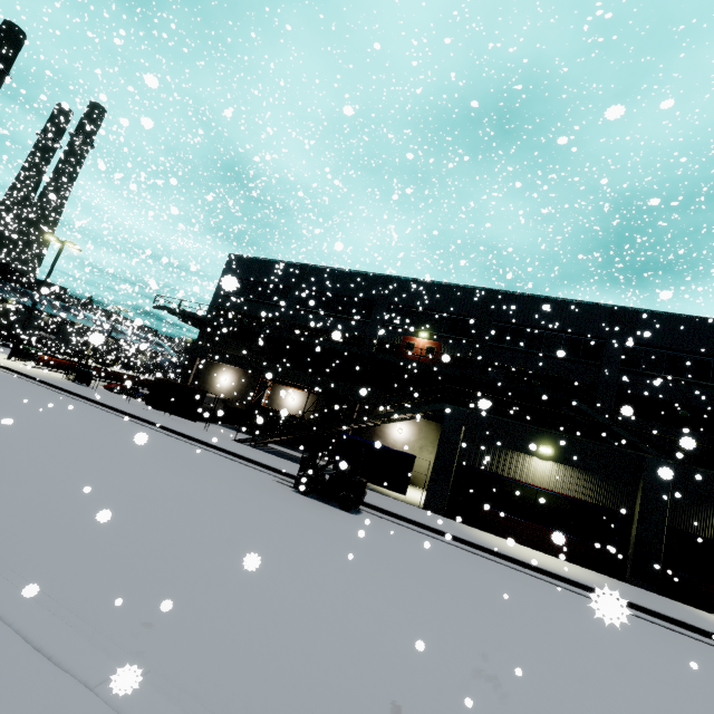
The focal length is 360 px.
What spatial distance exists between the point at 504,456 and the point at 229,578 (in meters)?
13.4

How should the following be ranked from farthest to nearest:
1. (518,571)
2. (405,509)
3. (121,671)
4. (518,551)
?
1. (405,509)
2. (518,551)
3. (518,571)
4. (121,671)

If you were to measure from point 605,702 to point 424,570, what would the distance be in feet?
13.6

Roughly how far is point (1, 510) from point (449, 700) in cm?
767

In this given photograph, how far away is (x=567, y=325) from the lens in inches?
955

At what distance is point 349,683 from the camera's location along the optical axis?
448 centimetres

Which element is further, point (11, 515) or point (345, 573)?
point (345, 573)

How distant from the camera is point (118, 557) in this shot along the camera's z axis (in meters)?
5.75

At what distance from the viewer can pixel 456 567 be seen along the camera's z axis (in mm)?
10273

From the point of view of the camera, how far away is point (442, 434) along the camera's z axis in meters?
17.0

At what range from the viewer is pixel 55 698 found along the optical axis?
2.93m

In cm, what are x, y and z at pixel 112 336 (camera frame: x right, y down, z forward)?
(-4656, -392, 6788)

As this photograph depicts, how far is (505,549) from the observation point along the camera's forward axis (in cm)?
1309

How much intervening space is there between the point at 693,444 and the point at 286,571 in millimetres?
6749

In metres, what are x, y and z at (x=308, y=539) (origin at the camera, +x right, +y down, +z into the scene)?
(-1.22, 4.60, 9.00)

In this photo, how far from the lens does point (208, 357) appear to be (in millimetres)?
30781

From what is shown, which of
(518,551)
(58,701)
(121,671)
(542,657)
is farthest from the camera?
(518,551)

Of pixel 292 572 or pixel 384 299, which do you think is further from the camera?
pixel 384 299

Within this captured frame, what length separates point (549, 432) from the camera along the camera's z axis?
52.1 ft

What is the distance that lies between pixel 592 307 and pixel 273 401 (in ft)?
80.0

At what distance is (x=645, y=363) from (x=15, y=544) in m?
29.0

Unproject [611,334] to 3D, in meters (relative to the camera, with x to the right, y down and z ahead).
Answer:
(16.52, -1.48, 23.14)

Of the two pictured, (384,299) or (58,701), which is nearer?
(58,701)
